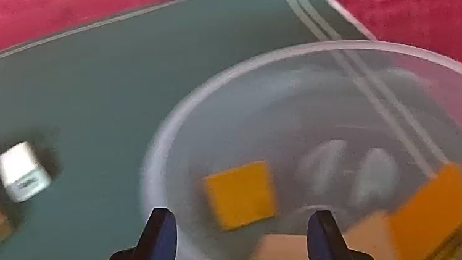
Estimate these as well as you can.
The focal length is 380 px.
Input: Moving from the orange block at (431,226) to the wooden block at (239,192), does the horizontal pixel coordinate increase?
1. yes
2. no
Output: 2
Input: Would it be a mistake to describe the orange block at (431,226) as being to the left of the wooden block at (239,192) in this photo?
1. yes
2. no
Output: 1
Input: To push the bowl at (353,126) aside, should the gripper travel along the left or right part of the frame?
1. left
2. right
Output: 2
